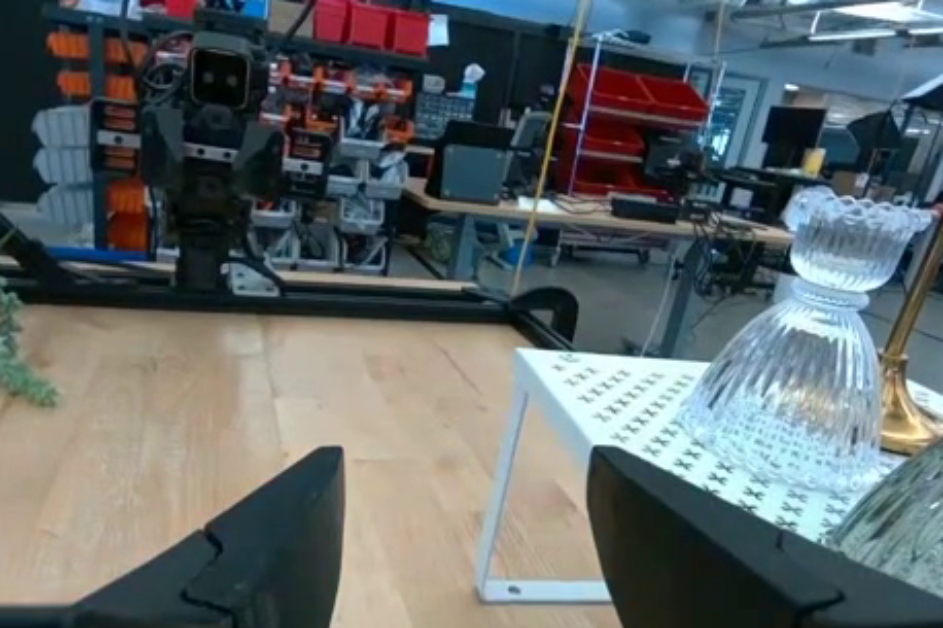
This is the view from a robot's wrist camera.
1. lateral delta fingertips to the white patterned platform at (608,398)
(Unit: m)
right by 0.076 m
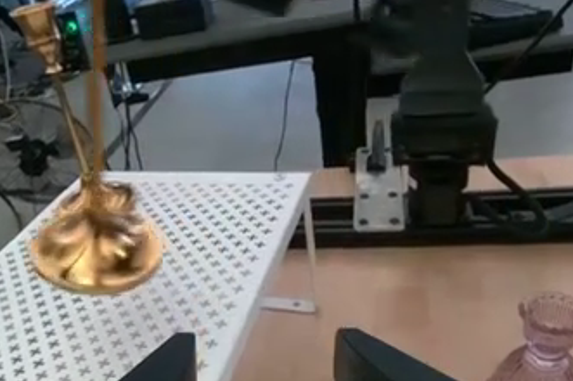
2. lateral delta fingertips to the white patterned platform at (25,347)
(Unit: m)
left by 0.120 m
